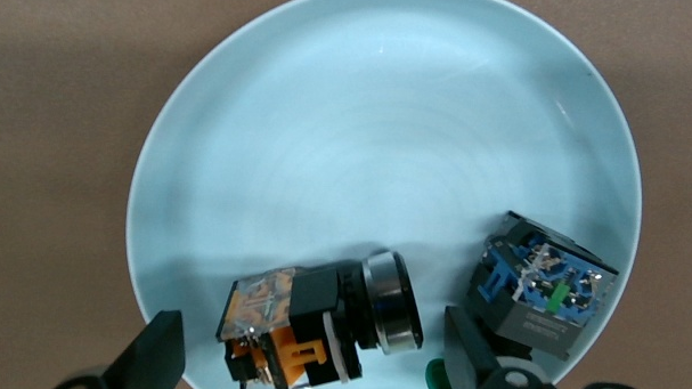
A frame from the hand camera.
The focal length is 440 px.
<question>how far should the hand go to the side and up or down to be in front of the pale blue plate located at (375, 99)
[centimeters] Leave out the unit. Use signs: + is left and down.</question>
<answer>(-2.2, -8.0)</answer>
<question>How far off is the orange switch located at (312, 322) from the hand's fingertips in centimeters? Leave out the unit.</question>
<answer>1.9</answer>
